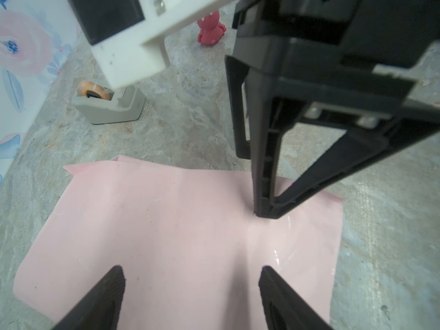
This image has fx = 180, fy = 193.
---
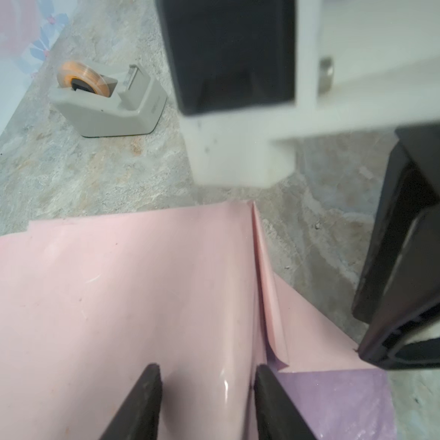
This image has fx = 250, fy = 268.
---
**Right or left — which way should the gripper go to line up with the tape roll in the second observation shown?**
left

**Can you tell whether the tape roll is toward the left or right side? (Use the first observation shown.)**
left

